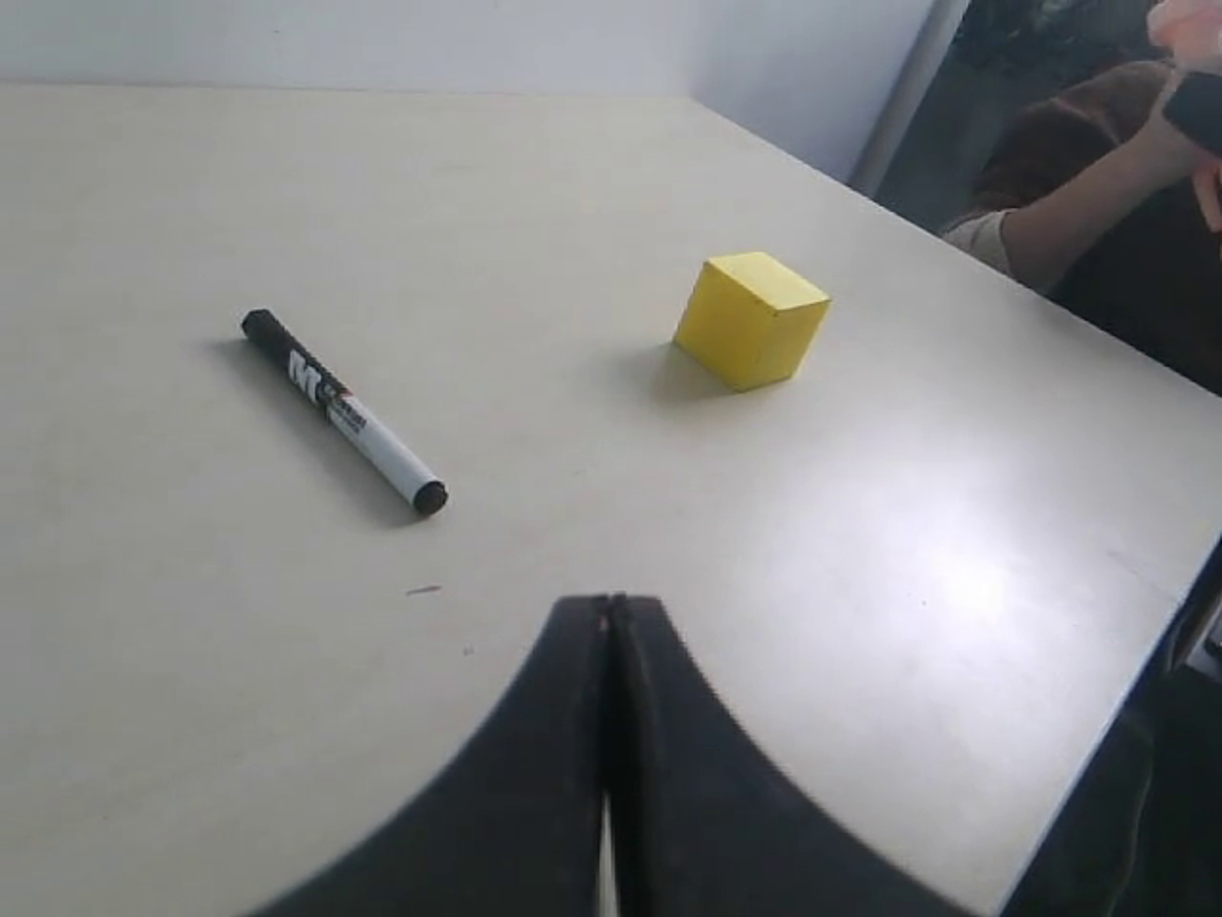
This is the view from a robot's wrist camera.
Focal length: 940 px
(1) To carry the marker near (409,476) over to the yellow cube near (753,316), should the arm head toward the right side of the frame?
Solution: yes
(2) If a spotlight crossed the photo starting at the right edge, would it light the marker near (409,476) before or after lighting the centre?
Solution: after
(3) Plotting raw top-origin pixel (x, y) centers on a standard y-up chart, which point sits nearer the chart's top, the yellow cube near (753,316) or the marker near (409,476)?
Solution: the marker
